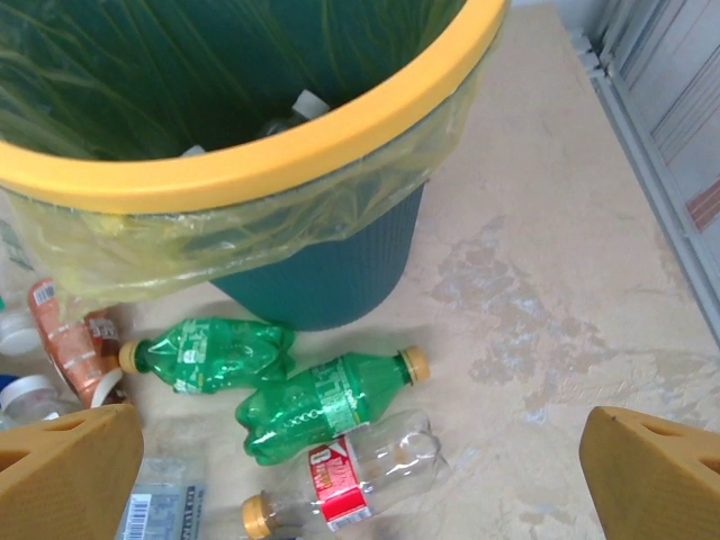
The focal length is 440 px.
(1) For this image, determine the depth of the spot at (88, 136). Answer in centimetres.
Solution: That's 27.3 centimetres.
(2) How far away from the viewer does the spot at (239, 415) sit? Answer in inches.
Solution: About 13.9 inches from the camera.
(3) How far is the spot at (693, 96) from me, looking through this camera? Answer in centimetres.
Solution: That's 47.0 centimetres.
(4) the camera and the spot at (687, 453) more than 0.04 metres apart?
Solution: Yes.
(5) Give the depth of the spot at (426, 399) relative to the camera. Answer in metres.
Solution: Maybe 0.395 metres.
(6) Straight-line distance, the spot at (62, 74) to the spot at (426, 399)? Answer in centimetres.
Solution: About 35.8 centimetres apart.
